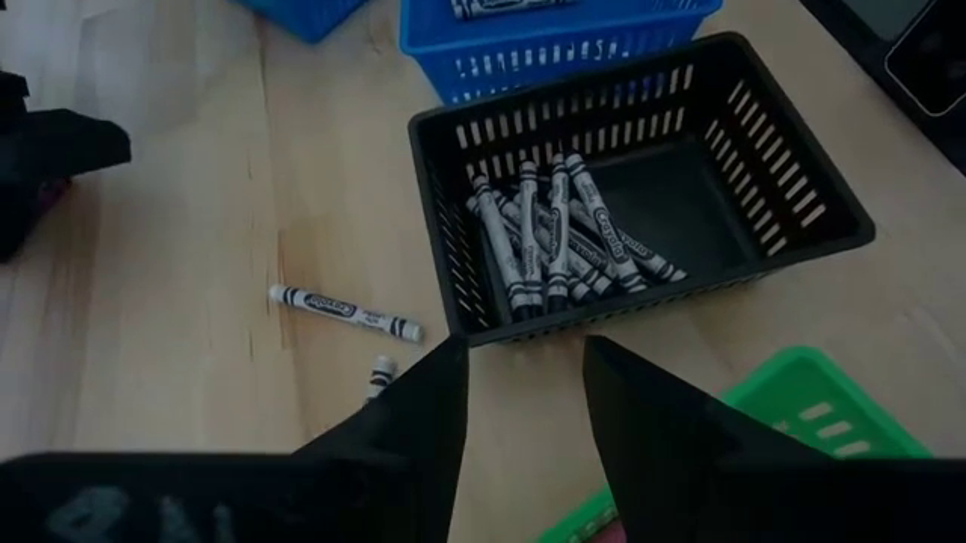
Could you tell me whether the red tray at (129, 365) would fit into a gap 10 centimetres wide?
No red tray in view, so I can't say.
